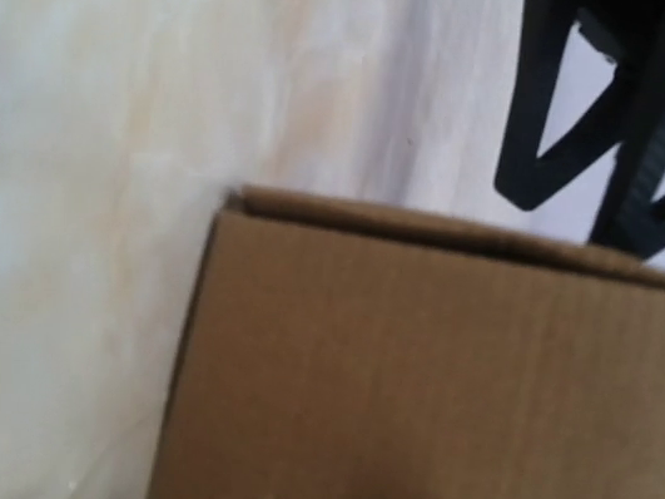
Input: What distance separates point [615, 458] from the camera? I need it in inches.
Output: 3.8 in
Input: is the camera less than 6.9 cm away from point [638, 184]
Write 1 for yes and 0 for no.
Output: 0
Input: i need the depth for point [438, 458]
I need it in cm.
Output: 10.5 cm
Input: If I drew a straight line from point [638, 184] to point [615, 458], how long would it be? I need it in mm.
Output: 67 mm
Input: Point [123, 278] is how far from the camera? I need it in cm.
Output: 10.7 cm
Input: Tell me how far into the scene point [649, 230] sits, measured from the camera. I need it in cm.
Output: 14.2 cm
